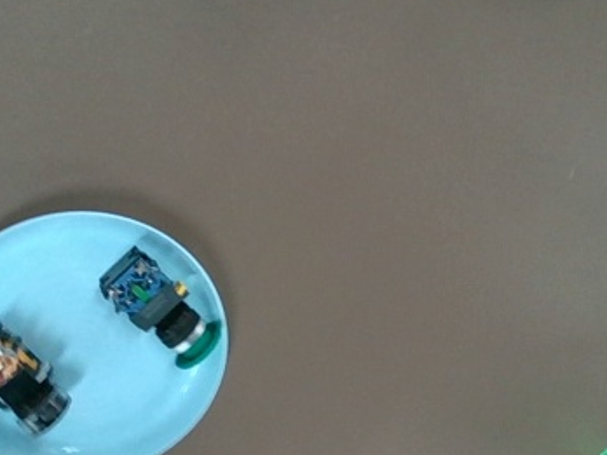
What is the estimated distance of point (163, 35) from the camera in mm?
397

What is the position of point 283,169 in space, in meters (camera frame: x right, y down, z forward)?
(-0.014, -0.036, 0.443)

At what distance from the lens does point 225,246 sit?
0.443 m

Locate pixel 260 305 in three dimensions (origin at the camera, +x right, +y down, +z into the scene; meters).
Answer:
(-0.030, 0.054, 0.463)

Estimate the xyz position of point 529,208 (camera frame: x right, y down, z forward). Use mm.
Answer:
(163, -13, 513)

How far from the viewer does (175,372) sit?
0.452 m

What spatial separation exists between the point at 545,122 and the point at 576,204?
0.071 metres

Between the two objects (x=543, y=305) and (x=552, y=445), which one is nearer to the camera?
(x=543, y=305)

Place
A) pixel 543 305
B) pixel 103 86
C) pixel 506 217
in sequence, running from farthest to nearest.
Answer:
pixel 543 305, pixel 506 217, pixel 103 86

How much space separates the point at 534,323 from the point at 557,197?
0.100 meters

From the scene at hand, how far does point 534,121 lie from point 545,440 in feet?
0.898

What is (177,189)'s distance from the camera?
42.3 centimetres

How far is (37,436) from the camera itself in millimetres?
431

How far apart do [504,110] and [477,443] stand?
0.268m

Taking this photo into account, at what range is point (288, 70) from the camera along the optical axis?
1.403 ft

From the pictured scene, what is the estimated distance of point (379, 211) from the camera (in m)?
0.474

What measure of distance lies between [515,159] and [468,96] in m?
0.061

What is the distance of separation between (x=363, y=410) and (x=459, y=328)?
0.314 ft

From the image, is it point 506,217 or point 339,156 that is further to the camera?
point 506,217

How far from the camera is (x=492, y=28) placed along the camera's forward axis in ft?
1.527

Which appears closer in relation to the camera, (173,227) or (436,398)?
(173,227)

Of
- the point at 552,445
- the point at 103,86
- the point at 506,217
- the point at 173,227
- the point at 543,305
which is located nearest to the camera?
the point at 103,86

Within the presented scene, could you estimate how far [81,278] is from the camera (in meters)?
0.414
